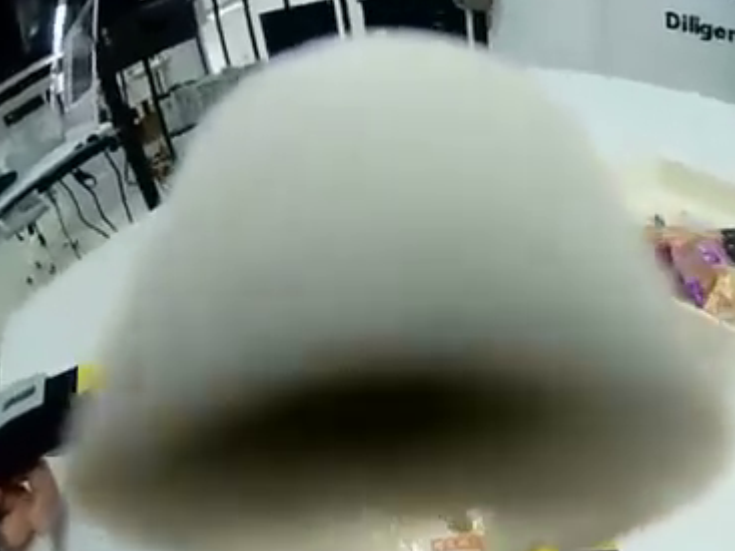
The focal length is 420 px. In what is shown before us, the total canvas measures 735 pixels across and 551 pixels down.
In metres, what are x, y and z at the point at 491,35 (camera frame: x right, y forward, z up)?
(0.698, 2.198, 1.485)

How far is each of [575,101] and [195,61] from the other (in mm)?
5459

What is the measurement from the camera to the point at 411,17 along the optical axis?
2.46 metres

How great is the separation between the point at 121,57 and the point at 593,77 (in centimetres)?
245.7

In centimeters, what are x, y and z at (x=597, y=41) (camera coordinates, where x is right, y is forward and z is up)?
(120.4, 182.2, 134.1)

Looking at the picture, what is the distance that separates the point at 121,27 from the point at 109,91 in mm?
1973

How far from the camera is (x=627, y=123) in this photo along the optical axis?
1.632 feet

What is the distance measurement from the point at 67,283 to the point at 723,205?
2.247ft

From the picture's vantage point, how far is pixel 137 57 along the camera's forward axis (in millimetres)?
1980

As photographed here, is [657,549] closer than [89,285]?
Yes

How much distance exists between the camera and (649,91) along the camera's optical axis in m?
0.68

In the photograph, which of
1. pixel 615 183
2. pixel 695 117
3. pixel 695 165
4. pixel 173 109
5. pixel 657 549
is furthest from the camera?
pixel 173 109

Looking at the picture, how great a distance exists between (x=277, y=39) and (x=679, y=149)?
2.66 meters

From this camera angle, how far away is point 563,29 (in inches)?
74.43

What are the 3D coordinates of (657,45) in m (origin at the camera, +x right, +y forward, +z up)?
(1.557, 1.706, 1.367)

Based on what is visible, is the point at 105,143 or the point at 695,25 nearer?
the point at 105,143

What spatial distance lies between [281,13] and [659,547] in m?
3.03

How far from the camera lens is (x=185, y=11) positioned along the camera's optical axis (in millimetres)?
1953

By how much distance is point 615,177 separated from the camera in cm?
31.2

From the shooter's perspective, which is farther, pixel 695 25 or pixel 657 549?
pixel 695 25

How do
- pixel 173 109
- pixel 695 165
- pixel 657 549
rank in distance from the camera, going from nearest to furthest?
1. pixel 657 549
2. pixel 695 165
3. pixel 173 109

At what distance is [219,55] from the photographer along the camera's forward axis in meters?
5.09

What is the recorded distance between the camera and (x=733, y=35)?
1.32 meters
